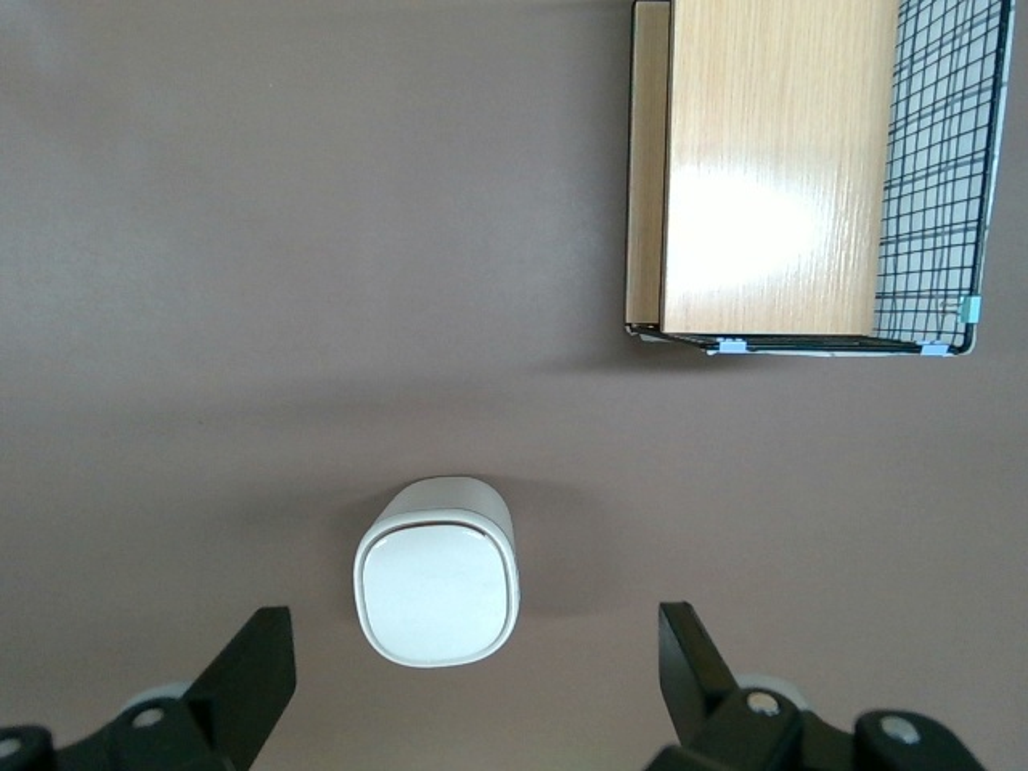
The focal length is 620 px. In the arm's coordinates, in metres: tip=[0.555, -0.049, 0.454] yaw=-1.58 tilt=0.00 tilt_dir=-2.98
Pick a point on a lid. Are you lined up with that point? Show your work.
Lid: at (434, 593)
Going straight down, the gripper lands at: (513, 381)
Error right in the image ≈ -0.066 m
Error up in the image ≈ -0.156 m
Image right, in the arm's axes = (cos(yaw), sin(yaw)) = (cos(-1.58), sin(-1.58)) = (-0.009, -1.000)
Image up, in the arm's axes = (-sin(yaw), cos(yaw)) = (1.000, -0.009)
Move = error right · image right + error up · image up = -0.066 · (-0.009, -1.000) + (-0.156) · (1.000, -0.009) = (-0.155, 0.067) m
New position = tip + move = (0.555, -0.049) + (-0.155, 0.067) = (0.400, 0.018) m
Length of the move = √((-0.155)² + 0.067²) = 0.169 m
Lined up (within 0.02 m)? 0.169 ≥ 0.02, so no
